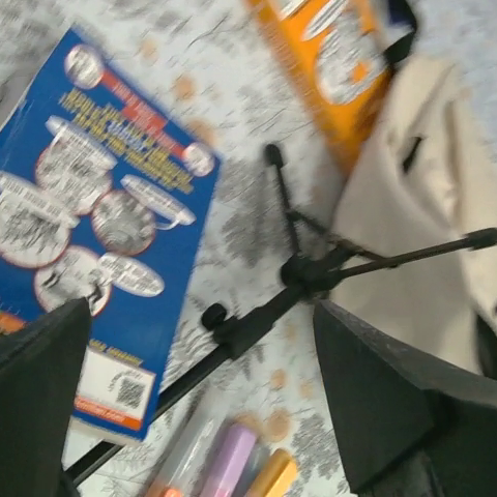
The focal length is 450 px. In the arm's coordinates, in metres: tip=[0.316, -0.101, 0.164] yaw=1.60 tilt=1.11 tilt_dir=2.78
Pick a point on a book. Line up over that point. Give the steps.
Book: at (68, 223)
Spot straight below the gripper: (49, 303)
Gap right in the picture: about -0.007 m (measured parallel to the ground, though from here the point appears right of the landing spot)
Gap up in the picture: about 0.042 m
Picture right, in the arm's axes = (cos(yaw), sin(yaw)) = (cos(1.60), sin(1.60)) = (-0.029, 1.000)
Picture up, in the arm's axes = (-sin(yaw), cos(yaw)) = (-1.000, -0.029)
Move = gap right * picture right + gap up * picture up = -0.007 * (-0.029, 1.000) + 0.042 * (-1.000, -0.029) = (-0.042, -0.008) m
Target = tip + move = (0.316, -0.101) + (-0.042, -0.008) = (0.274, -0.109) m
Distance to move = sqrt((-0.042)^2 + (-0.008)^2) = 0.043 m
Lined up already (within 0.02 m)? 0.043 >= 0.02, so no
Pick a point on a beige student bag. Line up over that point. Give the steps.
Beige student bag: at (432, 145)
Spot straight below the gripper: (49, 303)
Gap right in the picture: about 0.371 m
Gap up in the picture: about 0.163 m
Picture right, in the arm's axes = (cos(yaw), sin(yaw)) = (cos(1.60), sin(1.60)) = (-0.029, 1.000)
Picture up, in the arm's axes = (-sin(yaw), cos(yaw)) = (-1.000, -0.029)
Move = gap right * picture right + gap up * picture up = 0.371 * (-0.029, 1.000) + 0.163 * (-1.000, -0.029) = (-0.174, 0.366) m
Target = tip + move = (0.316, -0.101) + (-0.174, 0.366) = (0.142, 0.265) m
Distance to move = sqrt((-0.174)^2 + 0.366^2) = 0.405 m
Lined up already (within 0.02 m)? 0.405 >= 0.02, so no
